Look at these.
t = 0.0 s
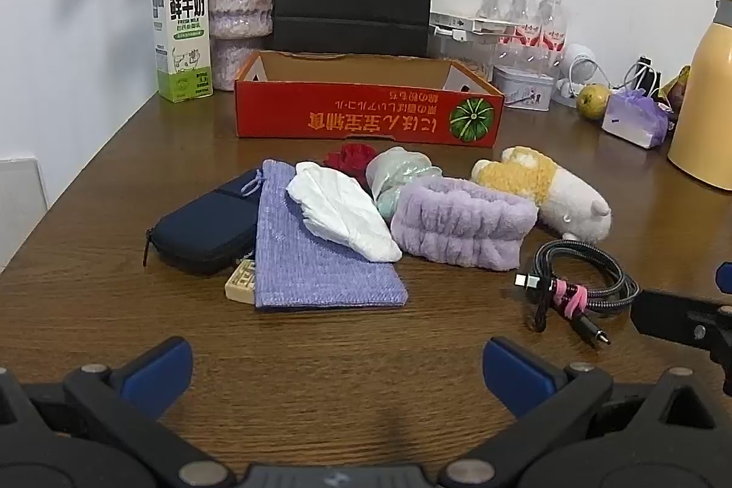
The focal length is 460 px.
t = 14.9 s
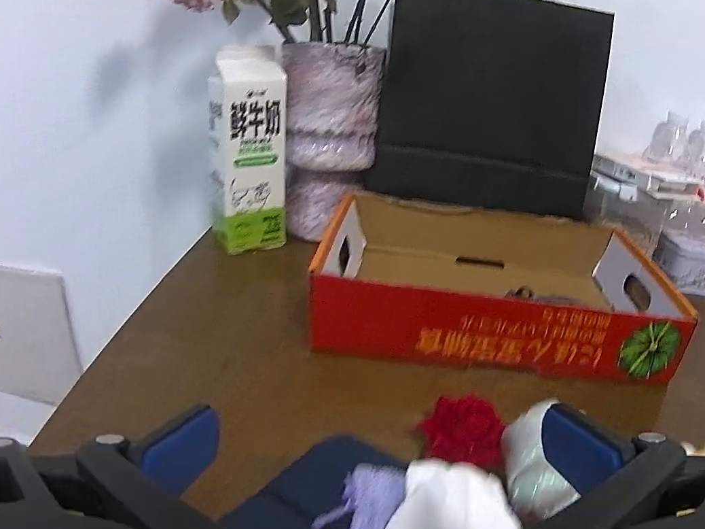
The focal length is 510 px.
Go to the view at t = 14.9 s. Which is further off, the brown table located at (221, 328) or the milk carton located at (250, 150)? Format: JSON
{"result": "milk carton"}
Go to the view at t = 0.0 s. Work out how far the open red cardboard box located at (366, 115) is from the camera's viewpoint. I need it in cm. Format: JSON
{"result_cm": 52.8}
